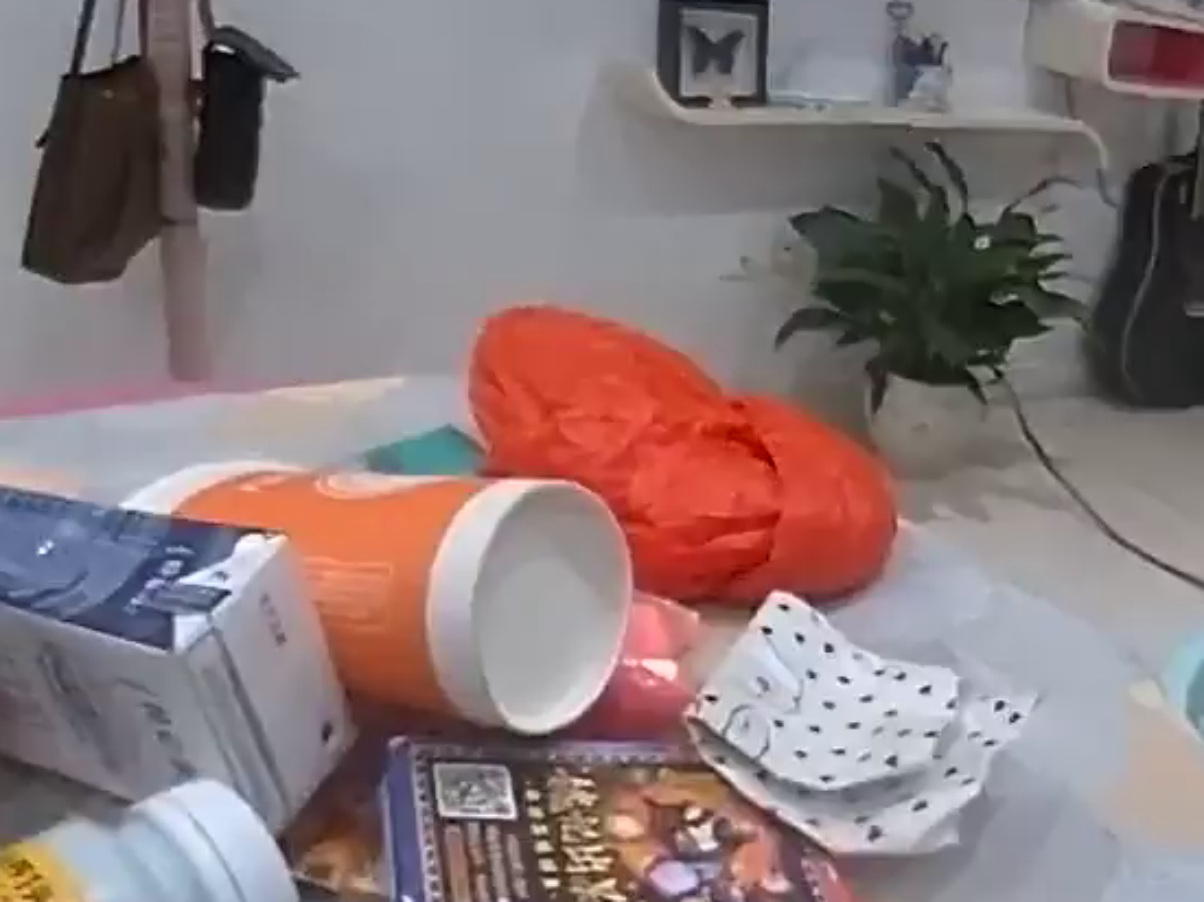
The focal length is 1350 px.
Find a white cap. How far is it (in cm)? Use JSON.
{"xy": [241, 883], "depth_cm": 22.9}
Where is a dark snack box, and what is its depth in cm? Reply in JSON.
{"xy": [609, 876], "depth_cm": 25.0}
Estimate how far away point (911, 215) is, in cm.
205.9
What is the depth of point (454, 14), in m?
1.753
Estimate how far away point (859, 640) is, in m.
0.351
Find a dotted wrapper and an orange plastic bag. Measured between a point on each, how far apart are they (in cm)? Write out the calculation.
Dotted wrapper: at (852, 725), depth ≈ 29.7 cm
Orange plastic bag: at (675, 443), depth ≈ 36.5 cm
Offset in the image plane ≈ 7.7 cm
Depth offset = 36.5 - 29.7 = 6.8 cm
Total distance = √(offset in the image plane² + depth offset²) = √(7.7² + 6.8²) = 10.3 cm
